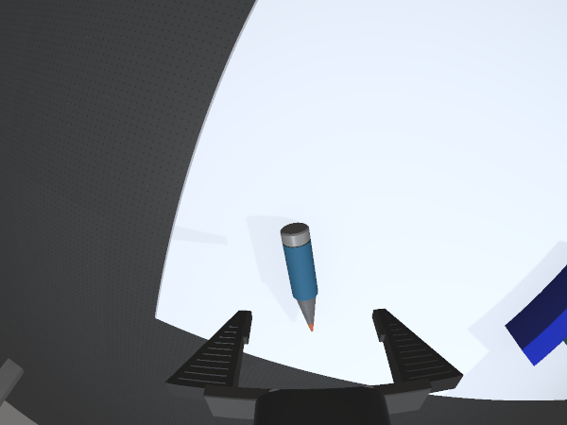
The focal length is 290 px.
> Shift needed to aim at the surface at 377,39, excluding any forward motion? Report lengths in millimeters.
right 41 millimetres, then up 146 millimetres
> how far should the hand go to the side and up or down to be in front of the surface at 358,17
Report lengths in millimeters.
right 29 millimetres, then up 160 millimetres
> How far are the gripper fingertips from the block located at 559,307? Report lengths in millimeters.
250 millimetres
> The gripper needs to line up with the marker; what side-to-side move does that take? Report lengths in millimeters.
left 6 millimetres
